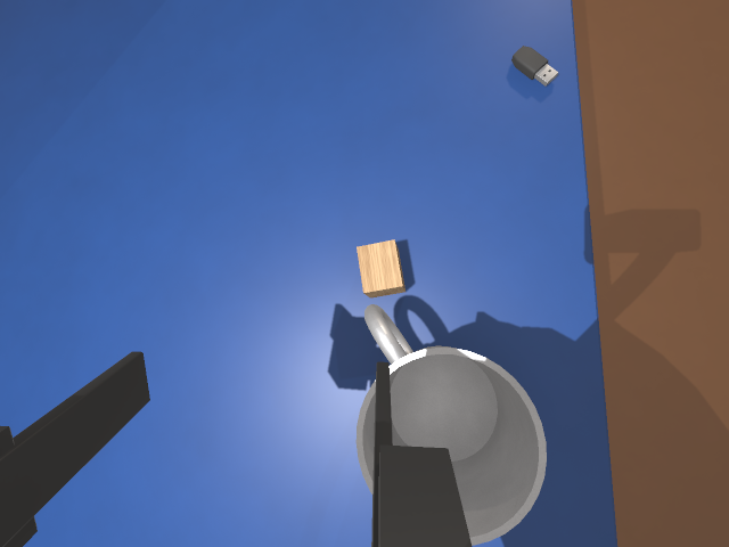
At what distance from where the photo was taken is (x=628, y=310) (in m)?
0.872

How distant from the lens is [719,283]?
848 mm

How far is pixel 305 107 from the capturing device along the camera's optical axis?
329 mm

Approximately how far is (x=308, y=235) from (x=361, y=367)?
11.5cm

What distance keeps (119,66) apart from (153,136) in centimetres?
9.8

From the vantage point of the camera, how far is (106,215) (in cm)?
34.7

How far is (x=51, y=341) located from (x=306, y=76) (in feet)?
1.089

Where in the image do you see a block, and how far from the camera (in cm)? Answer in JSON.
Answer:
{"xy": [381, 269], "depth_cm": 25.9}

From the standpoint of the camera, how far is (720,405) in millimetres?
805

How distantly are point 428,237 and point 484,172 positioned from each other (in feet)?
0.221

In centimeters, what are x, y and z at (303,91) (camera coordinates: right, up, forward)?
(-5.5, 16.4, 33.3)

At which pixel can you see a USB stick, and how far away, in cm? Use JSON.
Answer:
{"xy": [533, 65], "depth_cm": 28.7}

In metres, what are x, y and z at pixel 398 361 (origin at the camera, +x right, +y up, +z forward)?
(0.016, -0.041, 0.170)

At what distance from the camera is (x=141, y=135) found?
0.357 m

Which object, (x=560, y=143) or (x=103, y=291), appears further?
(x=103, y=291)

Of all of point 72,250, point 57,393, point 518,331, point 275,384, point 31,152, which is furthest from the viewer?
point 31,152

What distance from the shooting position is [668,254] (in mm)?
878

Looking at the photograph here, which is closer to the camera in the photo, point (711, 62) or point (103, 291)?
point (103, 291)

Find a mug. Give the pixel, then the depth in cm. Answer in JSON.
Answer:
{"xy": [461, 424], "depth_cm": 25.5}

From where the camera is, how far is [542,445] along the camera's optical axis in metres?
0.154
